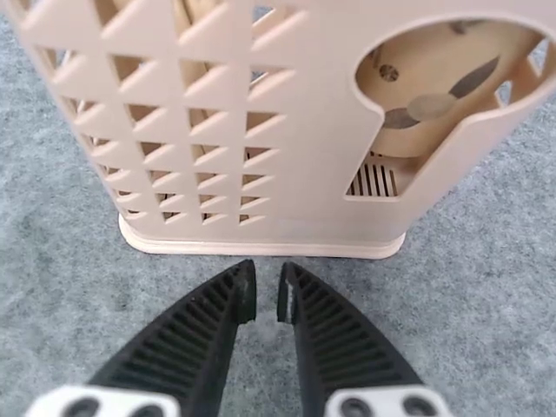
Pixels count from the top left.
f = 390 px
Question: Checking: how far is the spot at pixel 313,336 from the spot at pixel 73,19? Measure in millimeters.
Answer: 90 mm

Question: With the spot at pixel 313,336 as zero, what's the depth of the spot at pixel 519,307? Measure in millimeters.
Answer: 93 mm

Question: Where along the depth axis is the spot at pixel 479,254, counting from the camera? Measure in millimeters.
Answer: 206 mm

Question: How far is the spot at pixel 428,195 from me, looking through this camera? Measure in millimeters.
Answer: 144 mm

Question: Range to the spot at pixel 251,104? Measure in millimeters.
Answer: 101 mm

